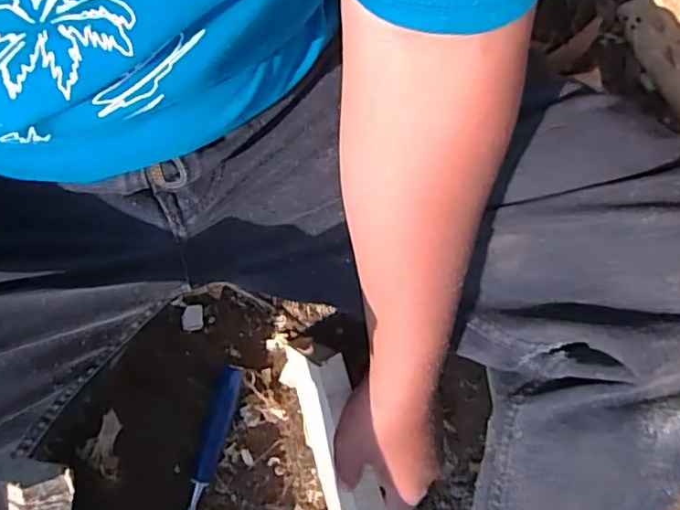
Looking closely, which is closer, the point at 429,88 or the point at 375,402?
the point at 429,88

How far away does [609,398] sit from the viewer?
448 mm

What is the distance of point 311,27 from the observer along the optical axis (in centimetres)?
32.4

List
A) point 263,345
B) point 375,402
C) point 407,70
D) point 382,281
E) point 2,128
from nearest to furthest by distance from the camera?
point 2,128 → point 407,70 → point 382,281 → point 375,402 → point 263,345

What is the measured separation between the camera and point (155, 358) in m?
0.546

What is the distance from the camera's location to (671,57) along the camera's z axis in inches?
25.27

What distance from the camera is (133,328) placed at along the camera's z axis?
0.395m

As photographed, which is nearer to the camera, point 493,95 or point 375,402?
point 493,95

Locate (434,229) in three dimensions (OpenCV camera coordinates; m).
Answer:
(0.048, -0.015, 0.353)

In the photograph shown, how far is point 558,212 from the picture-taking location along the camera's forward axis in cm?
40.1

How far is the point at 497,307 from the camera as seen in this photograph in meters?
0.437

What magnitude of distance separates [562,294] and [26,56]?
13.64 inches

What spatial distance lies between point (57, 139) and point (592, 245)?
1.043ft

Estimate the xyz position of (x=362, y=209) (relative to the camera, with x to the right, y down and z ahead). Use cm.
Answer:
(1.0, -2.7, 36.8)

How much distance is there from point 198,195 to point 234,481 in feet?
1.072

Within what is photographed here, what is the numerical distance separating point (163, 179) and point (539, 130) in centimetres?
22.8

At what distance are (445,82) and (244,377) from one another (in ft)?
1.156

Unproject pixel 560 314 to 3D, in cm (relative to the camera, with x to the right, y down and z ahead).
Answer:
(13.5, 3.7, 42.5)

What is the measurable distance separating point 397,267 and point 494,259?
0.087m

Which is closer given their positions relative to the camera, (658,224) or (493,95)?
(493,95)

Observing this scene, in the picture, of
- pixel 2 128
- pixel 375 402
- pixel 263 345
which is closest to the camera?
pixel 2 128

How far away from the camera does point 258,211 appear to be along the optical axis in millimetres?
382

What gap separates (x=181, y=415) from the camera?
55.4cm
